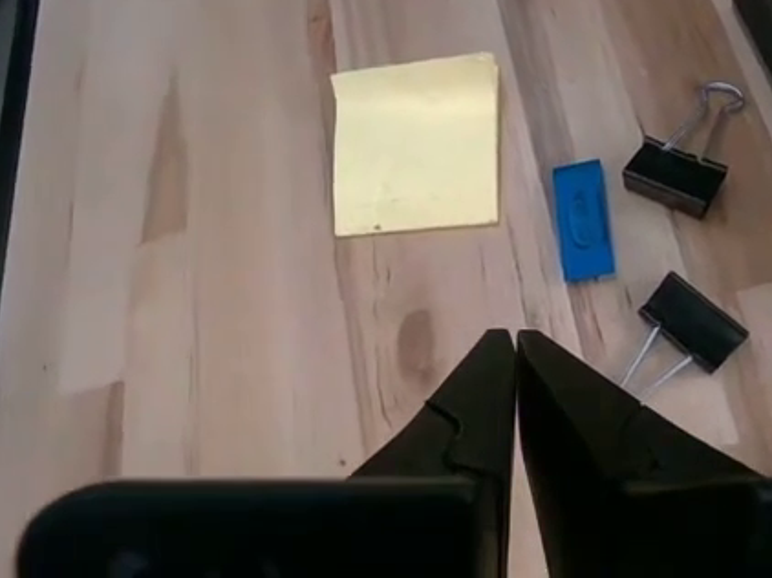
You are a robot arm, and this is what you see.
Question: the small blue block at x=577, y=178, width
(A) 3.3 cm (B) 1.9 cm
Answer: B

